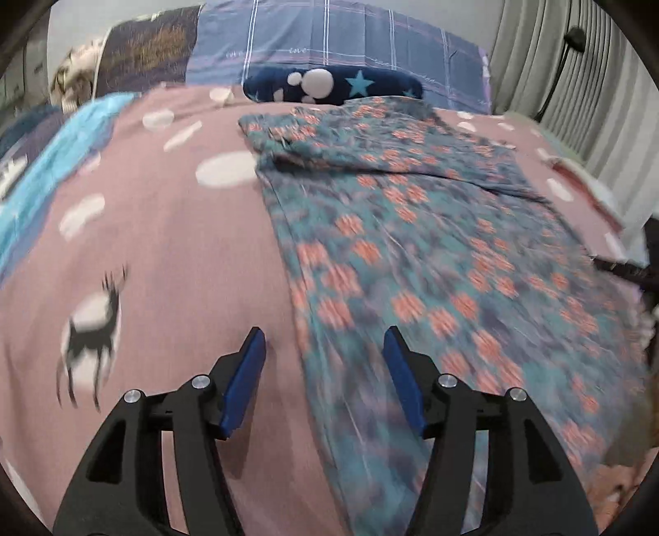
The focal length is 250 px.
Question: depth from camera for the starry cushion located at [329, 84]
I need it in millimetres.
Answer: I'd say 384 mm.

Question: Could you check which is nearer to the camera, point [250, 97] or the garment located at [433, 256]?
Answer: The garment located at [433, 256] is closer to the camera.

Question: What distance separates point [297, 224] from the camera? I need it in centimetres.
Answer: About 16.8 cm.

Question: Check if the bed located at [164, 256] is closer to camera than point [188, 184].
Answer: yep

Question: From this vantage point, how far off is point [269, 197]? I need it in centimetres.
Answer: Maybe 18.5 cm.

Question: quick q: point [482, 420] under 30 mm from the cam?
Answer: nope

